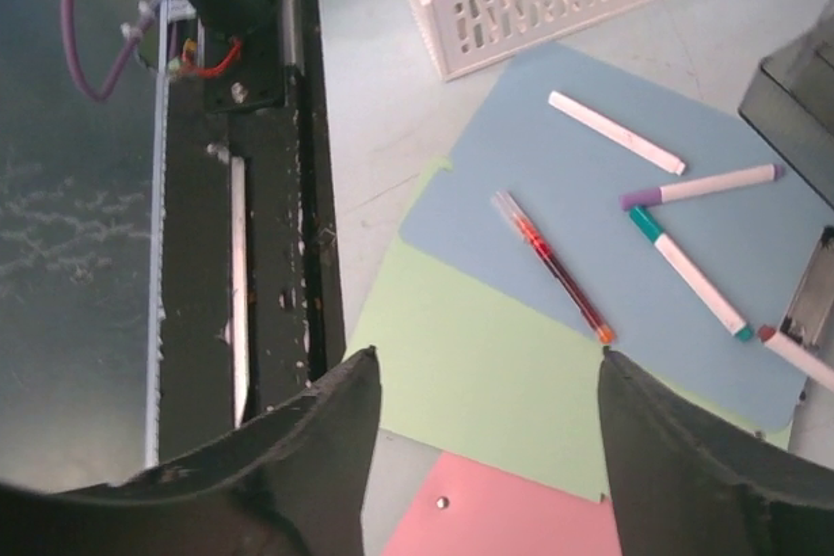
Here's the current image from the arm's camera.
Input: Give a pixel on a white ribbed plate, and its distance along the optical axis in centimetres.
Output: Not in the image.
